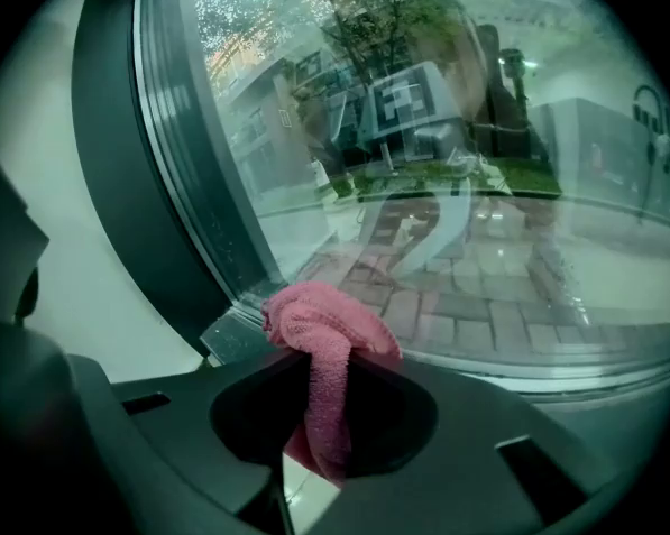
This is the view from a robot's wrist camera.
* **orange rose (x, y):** no orange rose visible
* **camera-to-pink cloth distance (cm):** 9.5
